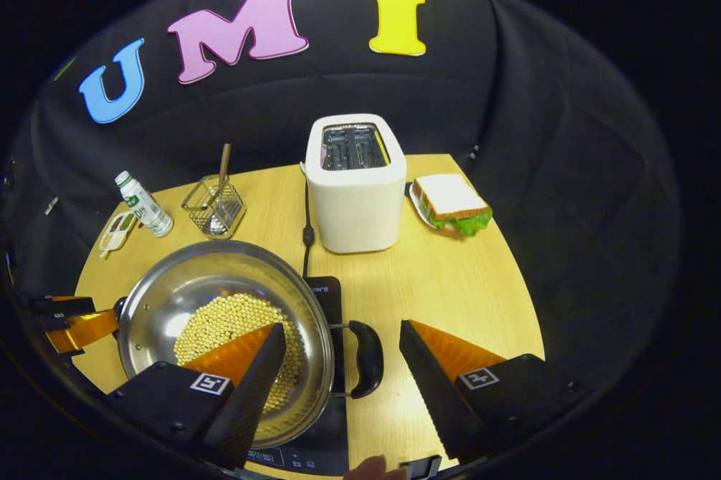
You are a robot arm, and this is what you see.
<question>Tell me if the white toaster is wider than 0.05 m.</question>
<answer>yes</answer>
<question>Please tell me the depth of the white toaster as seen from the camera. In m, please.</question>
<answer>0.282</answer>
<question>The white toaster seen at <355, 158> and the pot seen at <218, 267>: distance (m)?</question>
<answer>0.235</answer>
